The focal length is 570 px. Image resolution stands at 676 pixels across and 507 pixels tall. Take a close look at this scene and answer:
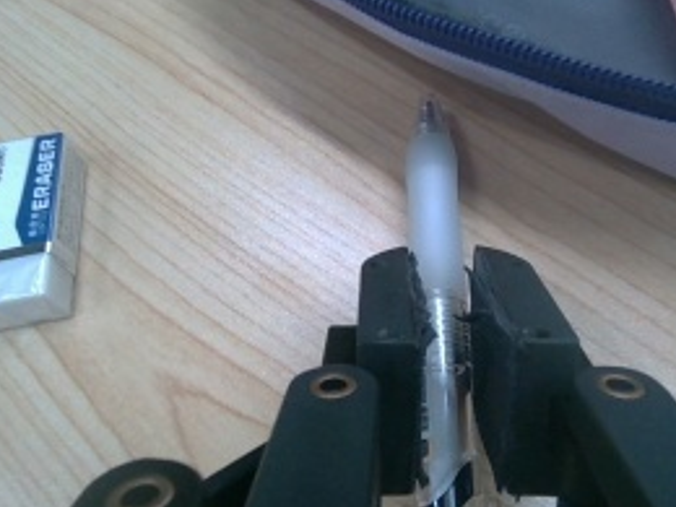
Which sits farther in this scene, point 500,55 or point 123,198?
point 123,198

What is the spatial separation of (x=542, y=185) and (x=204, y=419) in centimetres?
8.8

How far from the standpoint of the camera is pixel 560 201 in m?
0.124

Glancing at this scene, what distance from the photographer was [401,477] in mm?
76

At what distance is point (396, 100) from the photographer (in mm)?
145

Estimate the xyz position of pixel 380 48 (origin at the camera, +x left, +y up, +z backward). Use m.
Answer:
(-0.012, 0.056, -0.155)

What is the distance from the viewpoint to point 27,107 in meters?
0.160

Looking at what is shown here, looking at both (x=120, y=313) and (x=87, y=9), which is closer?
(x=120, y=313)

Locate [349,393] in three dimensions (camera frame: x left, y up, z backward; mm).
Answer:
(-2, -17, -67)

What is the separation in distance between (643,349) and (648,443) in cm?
5.7

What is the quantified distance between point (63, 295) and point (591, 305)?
4.31 inches

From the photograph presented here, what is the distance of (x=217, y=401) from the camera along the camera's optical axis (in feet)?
0.366

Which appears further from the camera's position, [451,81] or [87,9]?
[87,9]

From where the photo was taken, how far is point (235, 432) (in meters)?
0.108

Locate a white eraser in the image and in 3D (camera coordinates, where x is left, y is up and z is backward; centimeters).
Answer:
(24, 227), at (6.5, 0.5, -12.5)

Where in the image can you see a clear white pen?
[435, 196]

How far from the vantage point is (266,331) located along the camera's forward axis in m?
0.118

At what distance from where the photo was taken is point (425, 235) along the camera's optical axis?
0.098 m

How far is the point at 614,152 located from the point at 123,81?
0.130 metres
